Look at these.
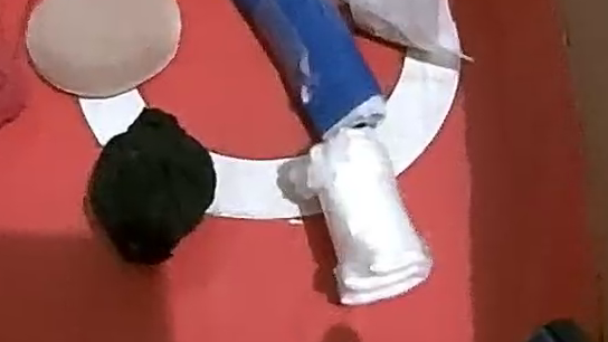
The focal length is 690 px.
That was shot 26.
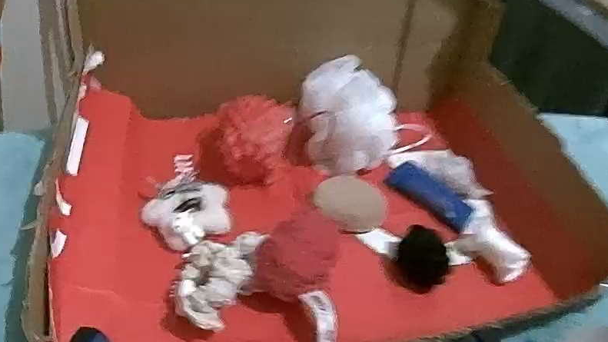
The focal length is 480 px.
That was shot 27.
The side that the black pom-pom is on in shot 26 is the left.
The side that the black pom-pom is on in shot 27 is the right.
